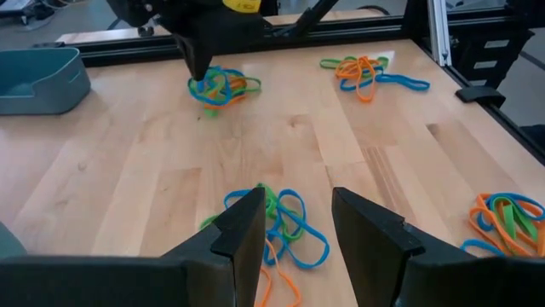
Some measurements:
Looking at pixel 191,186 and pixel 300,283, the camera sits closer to pixel 300,283.
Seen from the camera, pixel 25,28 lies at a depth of 120.2 inches.
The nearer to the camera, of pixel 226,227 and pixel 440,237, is pixel 226,227.
